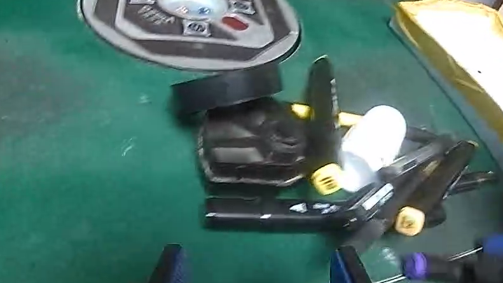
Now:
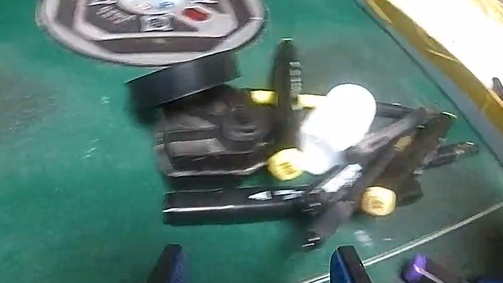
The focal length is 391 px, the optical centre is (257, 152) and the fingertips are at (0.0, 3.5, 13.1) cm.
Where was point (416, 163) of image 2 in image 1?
[442, 188]
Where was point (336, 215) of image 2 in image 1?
[370, 232]
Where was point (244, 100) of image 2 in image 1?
[285, 114]
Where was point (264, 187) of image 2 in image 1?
[301, 200]
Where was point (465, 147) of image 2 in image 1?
[486, 175]
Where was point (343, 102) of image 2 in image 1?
[378, 123]
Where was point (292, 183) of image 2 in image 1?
[329, 198]
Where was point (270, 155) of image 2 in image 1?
[312, 169]
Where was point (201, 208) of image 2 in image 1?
[240, 215]
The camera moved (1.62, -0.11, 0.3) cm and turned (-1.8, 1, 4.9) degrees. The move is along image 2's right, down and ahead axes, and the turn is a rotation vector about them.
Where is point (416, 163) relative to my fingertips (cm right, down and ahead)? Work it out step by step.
Same point in image 1: (442, 188)
Lens distortion: too large to triangulate
Depth by eye ≈ 21.2 cm
Right of the camera ≈ 9.2 cm
Down from the camera ≈ 0.7 cm
Offset = (right, down, depth) - fingertips = (9.2, 0.7, 21.2) - (0.0, 3.5, 13.1) = (9.2, -2.8, 8.1) cm
If I closed now, would that point be between the fingertips? no
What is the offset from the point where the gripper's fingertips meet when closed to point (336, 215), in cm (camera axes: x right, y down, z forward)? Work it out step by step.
Same point in image 1: (370, 232)
Lens distortion: too large to triangulate
Depth by eye ≈ 17.0 cm
Right of the camera = (x - centre x) · depth / focal length = (336 - 257) · 17.0 / 391 = 3.4 cm
Down from the camera = (y - centre y) · depth / focal length = (215 - 152) · 17.0 / 391 = 2.7 cm
Offset = (right, down, depth) - fingertips = (3.4, 2.7, 17.0) - (0.0, 3.5, 13.1) = (3.4, -0.8, 3.9) cm
If I closed now, would that point be between the fingertips? no
